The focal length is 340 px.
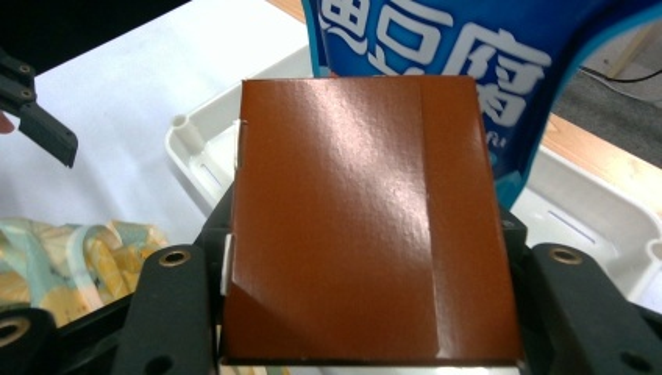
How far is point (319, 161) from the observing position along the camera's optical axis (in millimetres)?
79

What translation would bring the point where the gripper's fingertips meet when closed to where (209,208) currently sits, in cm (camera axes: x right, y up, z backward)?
(-11.0, -1.1, -17.2)

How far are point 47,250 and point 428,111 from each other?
21.4 centimetres

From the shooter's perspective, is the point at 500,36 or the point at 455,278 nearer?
the point at 455,278

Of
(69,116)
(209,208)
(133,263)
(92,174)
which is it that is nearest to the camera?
(133,263)

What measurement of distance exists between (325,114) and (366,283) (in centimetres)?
4.1

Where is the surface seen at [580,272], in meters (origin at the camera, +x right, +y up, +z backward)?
(0.048, -0.017, -0.065)

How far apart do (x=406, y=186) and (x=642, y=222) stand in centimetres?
22.6

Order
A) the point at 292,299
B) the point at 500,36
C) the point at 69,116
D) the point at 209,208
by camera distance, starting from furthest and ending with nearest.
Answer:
the point at 69,116
the point at 209,208
the point at 500,36
the point at 292,299

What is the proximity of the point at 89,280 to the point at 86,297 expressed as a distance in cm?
1.0

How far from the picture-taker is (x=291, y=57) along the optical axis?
0.33 metres

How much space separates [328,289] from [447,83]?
0.06 metres

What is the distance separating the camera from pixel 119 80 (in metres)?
0.39

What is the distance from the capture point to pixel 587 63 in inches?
49.20

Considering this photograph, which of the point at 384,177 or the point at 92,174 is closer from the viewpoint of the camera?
the point at 384,177

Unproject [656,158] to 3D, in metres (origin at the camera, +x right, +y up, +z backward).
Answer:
(1.018, 0.089, -1.053)

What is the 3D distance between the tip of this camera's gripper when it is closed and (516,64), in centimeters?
7.8

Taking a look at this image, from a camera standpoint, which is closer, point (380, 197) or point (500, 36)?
point (380, 197)

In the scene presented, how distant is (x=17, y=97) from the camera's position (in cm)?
20.8

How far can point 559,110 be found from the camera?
1195 millimetres

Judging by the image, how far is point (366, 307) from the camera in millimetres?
67

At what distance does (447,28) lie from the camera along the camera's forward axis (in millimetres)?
135

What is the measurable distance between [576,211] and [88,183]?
16.18 inches

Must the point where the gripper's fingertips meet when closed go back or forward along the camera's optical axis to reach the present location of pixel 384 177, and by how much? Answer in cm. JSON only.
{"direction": "back", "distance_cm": 3.5}

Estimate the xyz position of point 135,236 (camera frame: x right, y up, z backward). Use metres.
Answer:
(-0.142, -0.036, -0.246)

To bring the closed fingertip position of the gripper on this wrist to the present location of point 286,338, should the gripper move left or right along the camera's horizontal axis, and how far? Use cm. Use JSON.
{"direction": "left", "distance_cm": 1.7}

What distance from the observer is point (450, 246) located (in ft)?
0.23
